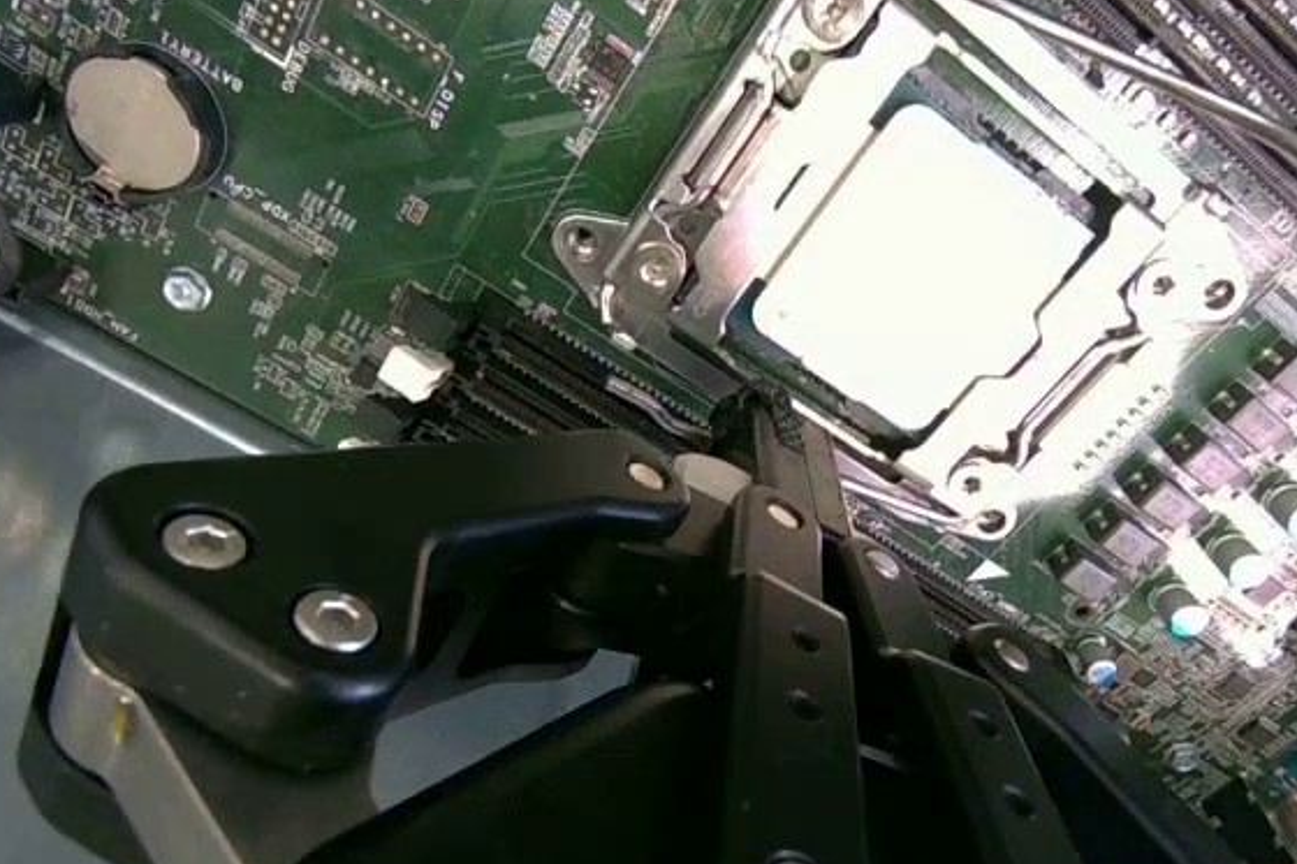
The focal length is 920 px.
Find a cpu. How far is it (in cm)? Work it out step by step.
Position in the image: (941, 276)
Opposite edges: (837, 390), (1008, 168)
Size in the image = sqrt((1008 - 837)**2 + (390 - 168)**2) = 280 px
Physical size ~ 4.4 cm
Depth = focal length * physical size / size in the image = 920 * 4.4 / 280 = 14.5 cm
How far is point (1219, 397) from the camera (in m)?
0.17
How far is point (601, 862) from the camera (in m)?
0.07
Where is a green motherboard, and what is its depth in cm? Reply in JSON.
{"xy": [385, 172], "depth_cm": 15.0}
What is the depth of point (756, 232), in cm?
14.7
